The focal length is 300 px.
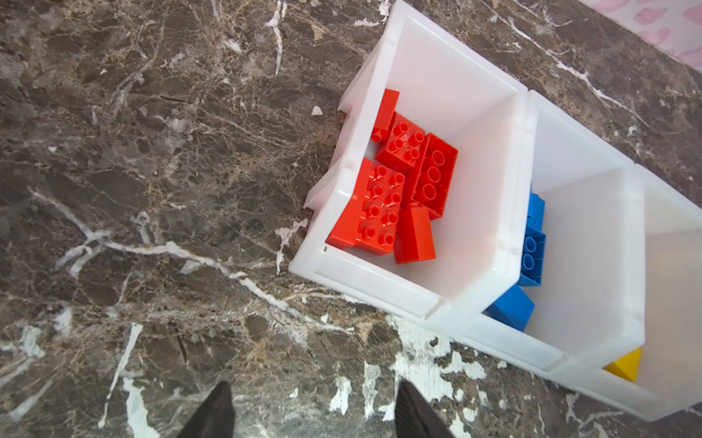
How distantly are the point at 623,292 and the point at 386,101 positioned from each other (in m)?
0.223

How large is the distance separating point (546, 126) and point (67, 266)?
0.356m

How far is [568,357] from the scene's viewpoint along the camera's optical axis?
259 millimetres

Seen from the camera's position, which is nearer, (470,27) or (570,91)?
(470,27)

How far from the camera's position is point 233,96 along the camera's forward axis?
9.12 inches

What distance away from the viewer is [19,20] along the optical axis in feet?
0.585

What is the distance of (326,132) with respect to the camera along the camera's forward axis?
0.857 feet

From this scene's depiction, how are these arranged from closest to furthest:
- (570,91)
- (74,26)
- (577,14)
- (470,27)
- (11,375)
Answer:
1. (11,375)
2. (74,26)
3. (470,27)
4. (570,91)
5. (577,14)

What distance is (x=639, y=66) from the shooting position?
0.512 m

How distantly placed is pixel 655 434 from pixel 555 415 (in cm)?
14.7

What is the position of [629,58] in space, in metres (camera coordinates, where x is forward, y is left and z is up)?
(0.505, -0.402, 0.219)

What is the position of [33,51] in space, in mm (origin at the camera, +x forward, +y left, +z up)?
(178, 211, 105)

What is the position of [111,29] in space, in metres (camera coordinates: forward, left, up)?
(0.202, 0.174, 0.129)

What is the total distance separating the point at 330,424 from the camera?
21.4 cm

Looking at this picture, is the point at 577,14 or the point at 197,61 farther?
the point at 577,14

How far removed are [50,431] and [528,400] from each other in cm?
36.2

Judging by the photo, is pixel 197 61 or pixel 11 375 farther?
pixel 197 61

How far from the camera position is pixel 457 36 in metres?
0.358

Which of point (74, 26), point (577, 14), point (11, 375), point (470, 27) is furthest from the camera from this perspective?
point (577, 14)

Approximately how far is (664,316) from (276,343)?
367 mm

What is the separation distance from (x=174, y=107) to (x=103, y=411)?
7.52 inches

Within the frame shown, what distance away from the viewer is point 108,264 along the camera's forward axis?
0.174 m

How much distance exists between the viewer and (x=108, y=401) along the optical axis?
0.527 feet
